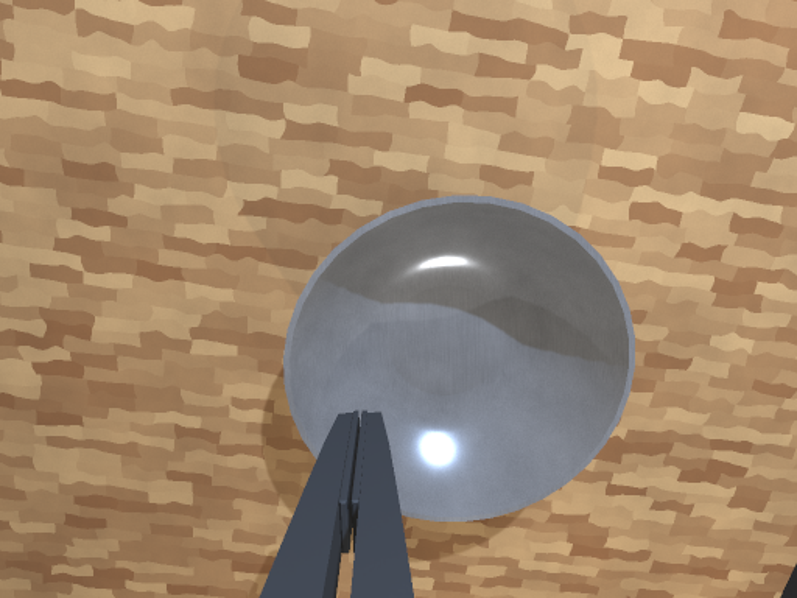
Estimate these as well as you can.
Question: Say the depth of the bowl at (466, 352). Measure in inches. A rough figure will do. Reply in plain English.
Answer: The bowl sits about 9 in away.

Question: Camera view: the bowl left or right of the gripper? Reply in plain English.
Answer: Hmm, right.

Question: Please report the left/right offset of the point at (470, 14) from the gripper. Measure in inches. A rough figure will do. Reply in plain English.
Answer: Just about 2 in to the right.

